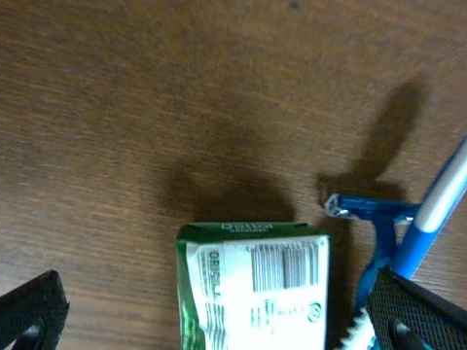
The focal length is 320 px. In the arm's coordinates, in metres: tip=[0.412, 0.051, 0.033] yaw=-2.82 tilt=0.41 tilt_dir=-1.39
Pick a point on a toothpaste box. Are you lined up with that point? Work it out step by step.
Toothpaste box: pixel (252, 263)
Where the gripper would land: (215, 271)
Gap right in the picture ≈ 0.013 m
Gap up in the picture ≈ 0.002 m
Picture right, in the arm's axes = (cos(yaw), sin(yaw)) = (cos(-2.82), sin(-2.82)) = (-0.949, -0.316)
Picture up, in the arm's axes = (-sin(yaw), cos(yaw)) = (0.316, -0.949)
Move = gap right × picture right + gap up × picture up = 0.013 × (-0.949, -0.316) + 0.002 × (0.316, -0.949) = (-0.012, -0.006) m
New position = tip + move = (0.412, 0.051) + (-0.012, -0.006) = (0.400, 0.045) m
Distance to move = √((-0.012)² + (-0.006)²) = 0.013 m
Lined up (within 0.02 m)? 0.013 < 0.02, so yes
